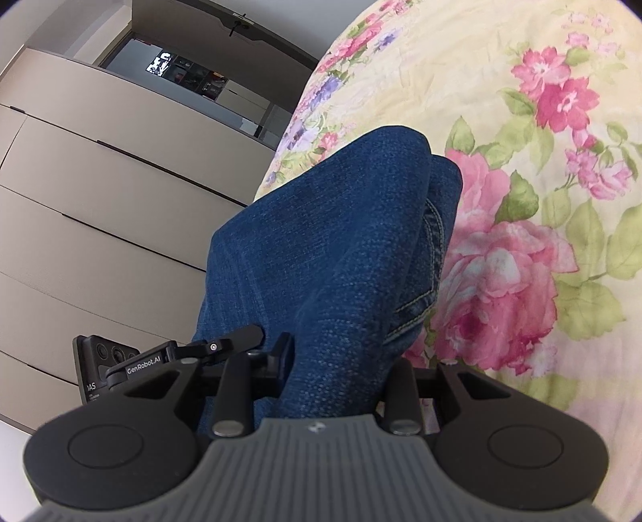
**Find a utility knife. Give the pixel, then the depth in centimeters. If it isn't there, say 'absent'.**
absent

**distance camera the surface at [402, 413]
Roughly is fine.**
6 cm, roughly.

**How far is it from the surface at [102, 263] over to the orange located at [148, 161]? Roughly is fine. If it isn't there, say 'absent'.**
absent

